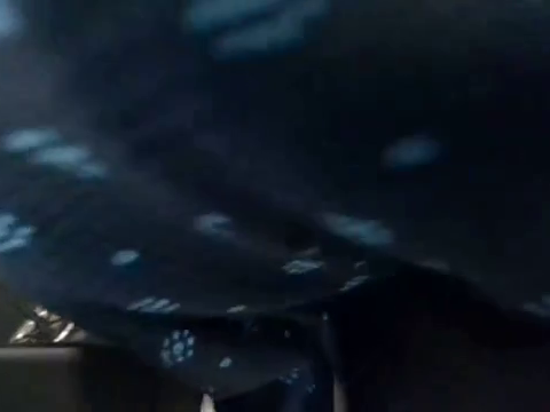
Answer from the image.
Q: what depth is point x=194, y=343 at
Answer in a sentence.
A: Seen from the camera, point x=194, y=343 lies at a depth of 6.7 centimeters.
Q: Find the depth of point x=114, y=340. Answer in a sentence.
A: The camera sees point x=114, y=340 at a depth of 5.9 centimeters.
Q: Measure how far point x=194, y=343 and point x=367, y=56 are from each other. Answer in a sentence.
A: distance from point x=194, y=343 to point x=367, y=56 is roughly 5.5 centimeters
